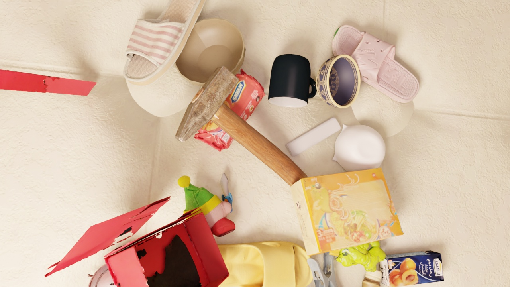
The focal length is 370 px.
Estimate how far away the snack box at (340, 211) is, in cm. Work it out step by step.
Opposite edges: (298, 219), (391, 198)
Actual size ≈ 19.4 cm
Apparent size = √((391 − 298)² + (219 − 198)²) = 95 px
Distance from the camera = focal length × actual size / apparent size = 370 × 19.4 / 95 = 75.6 cm
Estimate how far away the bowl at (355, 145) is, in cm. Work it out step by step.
Opposite edges: (334, 147), (385, 147)
Actual size ≈ 11.4 cm
Apparent size = 385 − 334 = 51 px
Distance from the camera = focal length × actual size / apparent size = 370 × 11.4 / 51 = 82.7 cm
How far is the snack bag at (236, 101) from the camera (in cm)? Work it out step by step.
Opposite edges: (255, 78), (209, 145)
Actual size ≈ 16.9 cm
Apparent size = √((255 − 209)² + (145 − 78)²) = 81 px
Distance from the camera = focal length × actual size / apparent size = 370 × 16.9 / 81 = 77.2 cm
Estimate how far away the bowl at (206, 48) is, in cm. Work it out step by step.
Opposite edges: (231, 23), (199, 86)
Actual size ≈ 14.7 cm
Apparent size = √((231 − 199)² + (86 − 23)²) = 71 px
Distance from the camera = focal length × actual size / apparent size = 370 × 14.7 / 71 = 76.6 cm
